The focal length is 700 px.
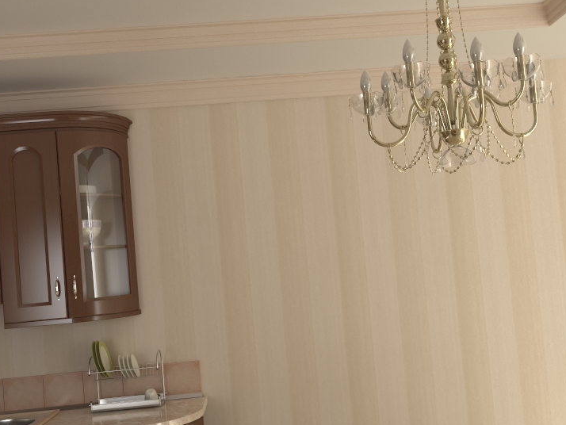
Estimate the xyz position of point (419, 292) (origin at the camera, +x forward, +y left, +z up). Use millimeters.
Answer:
(3773, -739, -430)

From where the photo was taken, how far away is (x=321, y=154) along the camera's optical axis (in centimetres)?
381

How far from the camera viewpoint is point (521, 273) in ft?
12.5

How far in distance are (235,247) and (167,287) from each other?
0.41m

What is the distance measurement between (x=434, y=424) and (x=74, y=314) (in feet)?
6.41

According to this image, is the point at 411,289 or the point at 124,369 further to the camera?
the point at 411,289

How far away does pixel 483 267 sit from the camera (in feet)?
12.5

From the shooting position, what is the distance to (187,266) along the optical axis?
3725 mm

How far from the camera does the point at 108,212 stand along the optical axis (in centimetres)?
353

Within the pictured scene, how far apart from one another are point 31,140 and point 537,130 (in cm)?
267

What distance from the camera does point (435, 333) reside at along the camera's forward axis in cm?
376

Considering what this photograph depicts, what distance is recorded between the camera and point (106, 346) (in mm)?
3671

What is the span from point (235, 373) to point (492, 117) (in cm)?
197

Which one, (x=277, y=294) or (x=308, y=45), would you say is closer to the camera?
(x=308, y=45)

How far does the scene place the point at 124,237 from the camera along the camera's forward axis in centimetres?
360

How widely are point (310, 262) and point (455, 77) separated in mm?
1976

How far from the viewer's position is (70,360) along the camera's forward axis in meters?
3.65

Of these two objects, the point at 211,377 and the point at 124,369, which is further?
the point at 211,377

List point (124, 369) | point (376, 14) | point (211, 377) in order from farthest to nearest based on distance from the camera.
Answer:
point (211, 377), point (124, 369), point (376, 14)

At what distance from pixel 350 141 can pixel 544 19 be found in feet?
3.71

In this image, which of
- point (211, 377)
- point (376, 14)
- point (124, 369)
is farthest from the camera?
point (211, 377)

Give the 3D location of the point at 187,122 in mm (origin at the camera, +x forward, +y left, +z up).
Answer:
(3786, 511, 481)

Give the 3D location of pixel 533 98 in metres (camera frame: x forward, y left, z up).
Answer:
(1.92, -0.69, 0.31)
